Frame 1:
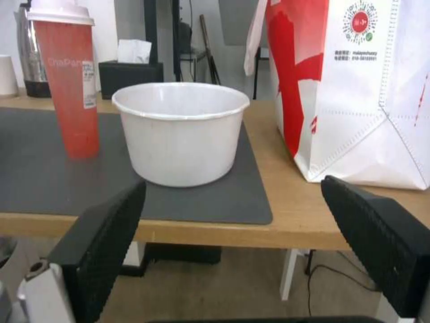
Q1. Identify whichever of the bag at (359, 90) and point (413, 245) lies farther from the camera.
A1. the bag at (359, 90)

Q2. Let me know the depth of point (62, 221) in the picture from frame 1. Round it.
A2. 28 centimetres

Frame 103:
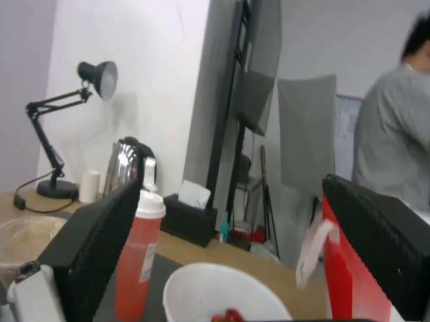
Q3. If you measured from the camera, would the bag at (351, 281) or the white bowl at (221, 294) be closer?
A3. the bag

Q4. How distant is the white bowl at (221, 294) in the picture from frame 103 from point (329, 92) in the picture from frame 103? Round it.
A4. 145 centimetres

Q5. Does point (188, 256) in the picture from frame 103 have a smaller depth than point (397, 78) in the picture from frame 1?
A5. no

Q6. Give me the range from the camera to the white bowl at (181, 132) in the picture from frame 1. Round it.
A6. 29 centimetres

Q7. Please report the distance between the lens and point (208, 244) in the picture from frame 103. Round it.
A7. 90 centimetres

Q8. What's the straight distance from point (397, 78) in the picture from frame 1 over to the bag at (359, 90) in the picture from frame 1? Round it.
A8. 5 centimetres

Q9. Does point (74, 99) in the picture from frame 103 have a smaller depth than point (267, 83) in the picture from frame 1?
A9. yes

